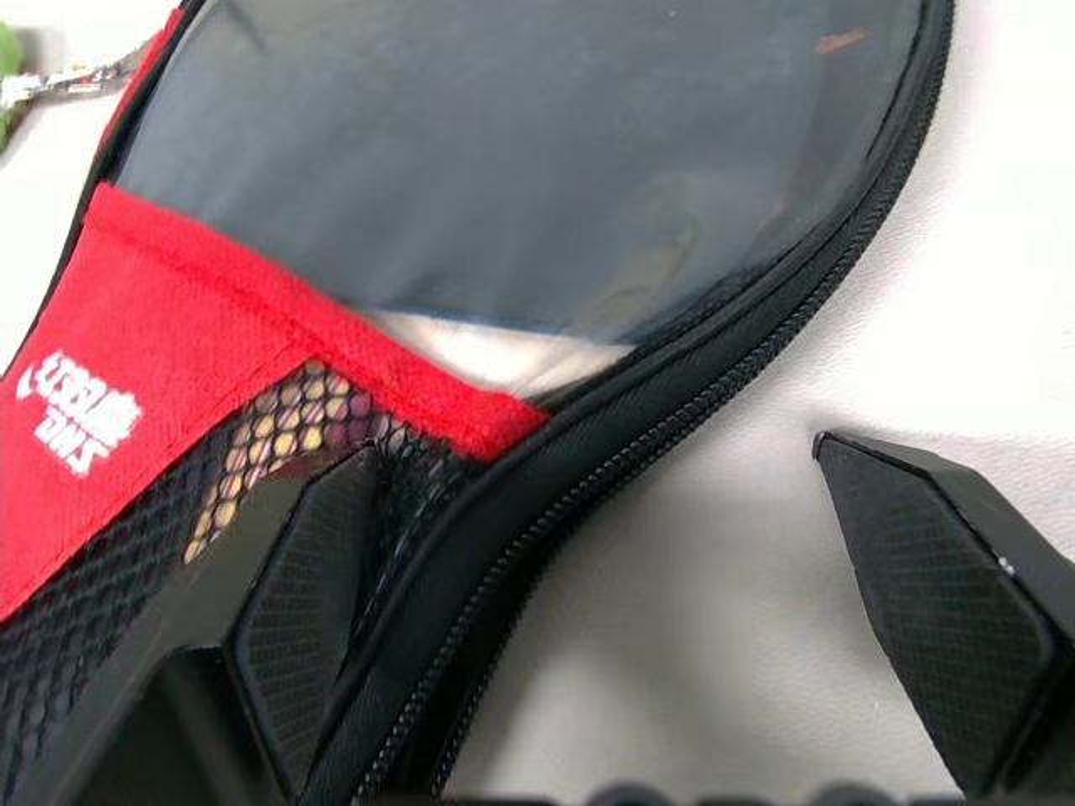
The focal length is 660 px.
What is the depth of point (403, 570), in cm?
8.9
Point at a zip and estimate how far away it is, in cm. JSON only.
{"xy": [681, 423], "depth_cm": 9.6}
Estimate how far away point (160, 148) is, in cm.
14.1
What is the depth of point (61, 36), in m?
0.22
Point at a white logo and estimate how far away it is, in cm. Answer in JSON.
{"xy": [91, 418], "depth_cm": 12.5}
